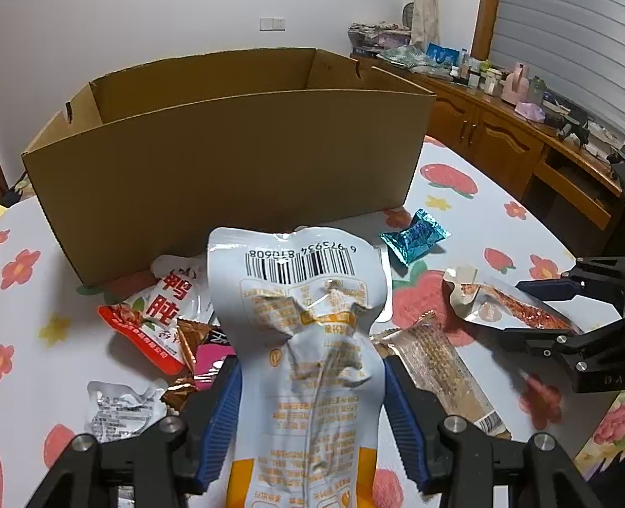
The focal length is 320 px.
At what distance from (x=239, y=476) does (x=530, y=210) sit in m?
1.570

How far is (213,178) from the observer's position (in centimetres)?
19.8

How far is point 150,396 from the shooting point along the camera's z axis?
13.7 centimetres

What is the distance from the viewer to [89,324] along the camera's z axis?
0.182 metres

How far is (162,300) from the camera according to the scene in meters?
0.186

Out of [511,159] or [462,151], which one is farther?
[462,151]

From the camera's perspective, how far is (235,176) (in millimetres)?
205

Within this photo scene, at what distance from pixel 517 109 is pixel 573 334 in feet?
4.633

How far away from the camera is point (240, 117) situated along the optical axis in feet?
0.577

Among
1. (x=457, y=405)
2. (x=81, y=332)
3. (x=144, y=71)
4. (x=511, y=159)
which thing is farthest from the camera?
(x=511, y=159)

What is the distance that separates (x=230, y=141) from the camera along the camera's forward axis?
18.5 centimetres

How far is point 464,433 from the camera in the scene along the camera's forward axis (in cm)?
6.6

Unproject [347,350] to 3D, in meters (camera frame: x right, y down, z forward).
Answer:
(0.011, 0.032, 0.100)

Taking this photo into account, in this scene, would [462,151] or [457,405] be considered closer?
[457,405]

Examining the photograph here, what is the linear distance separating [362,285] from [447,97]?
1612 mm

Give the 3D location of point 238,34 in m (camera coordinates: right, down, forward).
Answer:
(-0.459, -1.393, 1.597)

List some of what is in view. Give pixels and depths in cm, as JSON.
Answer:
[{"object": "open brown cardboard box", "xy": [225, 156], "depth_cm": 19.1}]

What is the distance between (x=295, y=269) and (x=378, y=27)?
215.1cm
